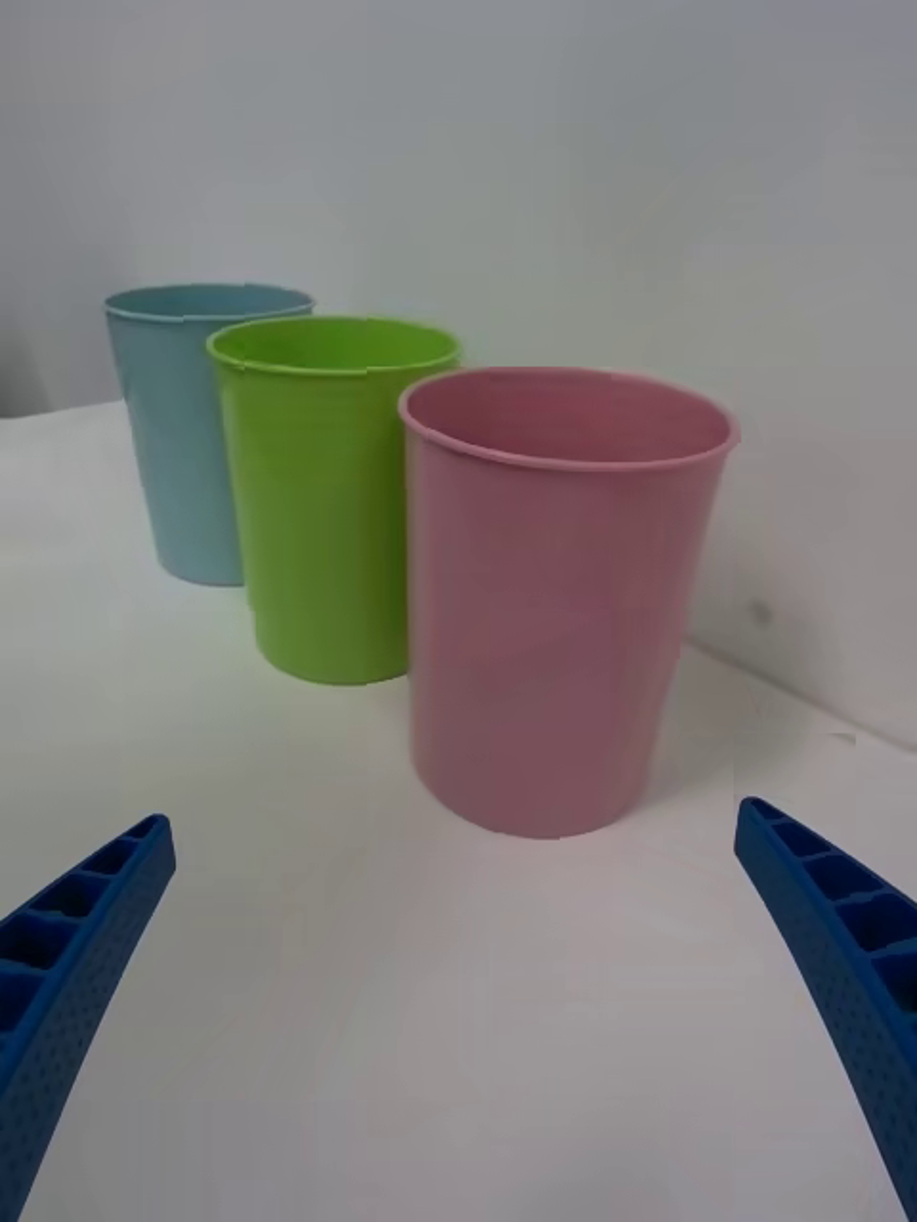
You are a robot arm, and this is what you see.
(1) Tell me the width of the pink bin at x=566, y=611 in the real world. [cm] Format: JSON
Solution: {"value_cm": 13.9}
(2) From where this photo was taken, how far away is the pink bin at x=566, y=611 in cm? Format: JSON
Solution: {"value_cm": 34.1}
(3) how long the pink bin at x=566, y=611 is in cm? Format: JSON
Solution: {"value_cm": 26.5}
